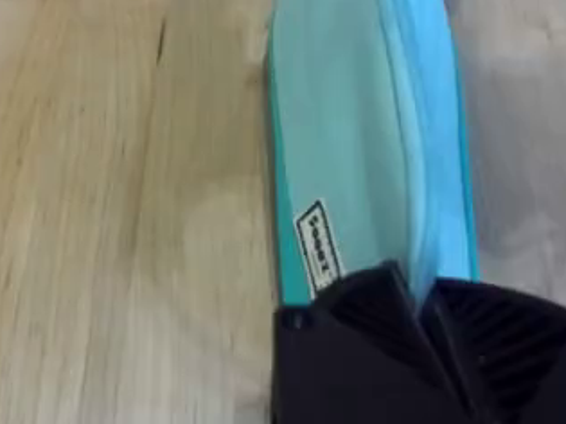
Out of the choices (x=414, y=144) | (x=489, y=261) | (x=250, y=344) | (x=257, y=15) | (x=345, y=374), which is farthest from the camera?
(x=257, y=15)

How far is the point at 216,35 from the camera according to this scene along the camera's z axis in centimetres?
34.9

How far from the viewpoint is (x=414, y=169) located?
190 millimetres

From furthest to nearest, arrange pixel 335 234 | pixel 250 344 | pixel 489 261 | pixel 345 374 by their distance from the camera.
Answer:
pixel 489 261 → pixel 250 344 → pixel 335 234 → pixel 345 374

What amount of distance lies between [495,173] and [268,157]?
0.109 meters

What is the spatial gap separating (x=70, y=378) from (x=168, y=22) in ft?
0.636

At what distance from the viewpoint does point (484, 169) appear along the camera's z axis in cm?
31.8

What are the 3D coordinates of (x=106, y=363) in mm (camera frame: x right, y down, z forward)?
(-70, 61, 258)

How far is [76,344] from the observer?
0.261 metres

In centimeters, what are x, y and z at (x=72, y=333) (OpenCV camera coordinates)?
(-8.6, 4.9, 26.3)

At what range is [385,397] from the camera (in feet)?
0.375

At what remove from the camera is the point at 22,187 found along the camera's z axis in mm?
295

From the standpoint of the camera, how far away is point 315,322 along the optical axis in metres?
0.136

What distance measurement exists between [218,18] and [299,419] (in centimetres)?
28.3

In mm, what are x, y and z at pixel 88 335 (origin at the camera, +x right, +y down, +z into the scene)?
(-79, 50, 263)

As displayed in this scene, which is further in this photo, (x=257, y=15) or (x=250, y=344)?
(x=257, y=15)

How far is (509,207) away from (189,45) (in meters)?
0.180

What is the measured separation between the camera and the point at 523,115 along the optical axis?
337 mm

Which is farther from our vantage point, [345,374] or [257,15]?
[257,15]

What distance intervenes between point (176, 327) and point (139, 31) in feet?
0.545

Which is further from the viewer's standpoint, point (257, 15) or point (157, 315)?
point (257, 15)

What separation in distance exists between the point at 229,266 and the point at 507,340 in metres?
0.160

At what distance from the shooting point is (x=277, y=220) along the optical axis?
0.902 ft
